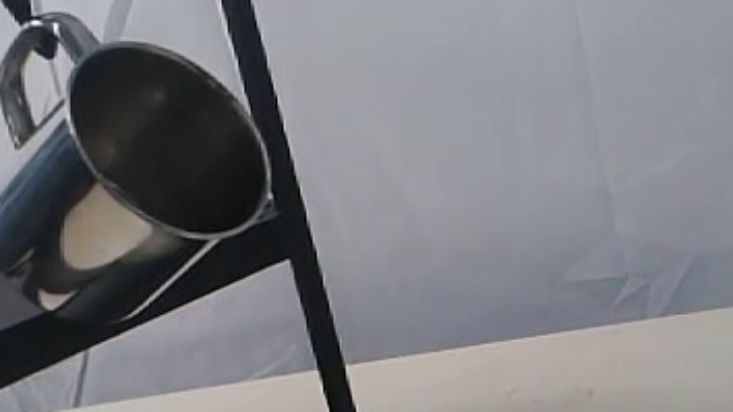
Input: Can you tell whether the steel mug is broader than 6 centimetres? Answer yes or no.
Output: yes
